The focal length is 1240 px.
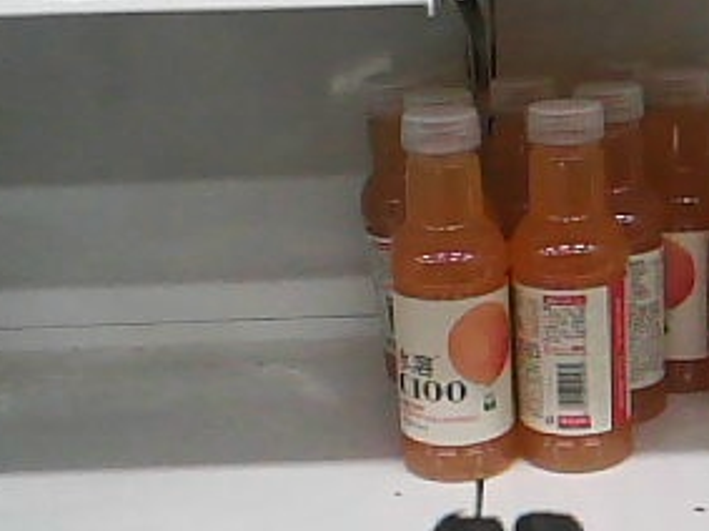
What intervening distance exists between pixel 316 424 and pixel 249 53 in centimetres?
26.1

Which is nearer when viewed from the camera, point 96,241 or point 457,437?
point 457,437

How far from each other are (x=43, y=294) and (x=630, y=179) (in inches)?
17.70

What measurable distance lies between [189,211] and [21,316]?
0.479ft

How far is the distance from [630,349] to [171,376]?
33.2 cm

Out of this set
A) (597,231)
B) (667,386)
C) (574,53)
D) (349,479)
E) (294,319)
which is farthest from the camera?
(294,319)

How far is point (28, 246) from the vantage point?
0.909 m

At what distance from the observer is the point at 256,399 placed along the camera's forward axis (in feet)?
2.615

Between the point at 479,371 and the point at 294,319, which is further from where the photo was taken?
the point at 294,319

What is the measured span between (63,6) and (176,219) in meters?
0.413

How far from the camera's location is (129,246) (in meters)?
0.899

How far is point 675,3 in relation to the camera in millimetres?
807

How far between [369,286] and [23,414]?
0.242 metres

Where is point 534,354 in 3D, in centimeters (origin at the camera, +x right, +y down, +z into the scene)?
(9.4, 4.7, 64.2)

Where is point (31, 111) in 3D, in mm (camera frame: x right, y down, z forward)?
(-218, -104, 880)

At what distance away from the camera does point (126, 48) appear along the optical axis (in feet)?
2.814

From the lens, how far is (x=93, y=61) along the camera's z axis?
86.3 cm

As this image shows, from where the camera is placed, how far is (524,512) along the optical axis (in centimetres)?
62.0

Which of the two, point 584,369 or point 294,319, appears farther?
point 294,319

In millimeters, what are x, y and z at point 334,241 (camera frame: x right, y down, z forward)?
(-14, -16, 879)

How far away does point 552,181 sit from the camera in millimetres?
627

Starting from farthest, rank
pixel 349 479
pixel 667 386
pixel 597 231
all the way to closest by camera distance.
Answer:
pixel 667 386, pixel 349 479, pixel 597 231

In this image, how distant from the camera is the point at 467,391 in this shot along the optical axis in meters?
0.645
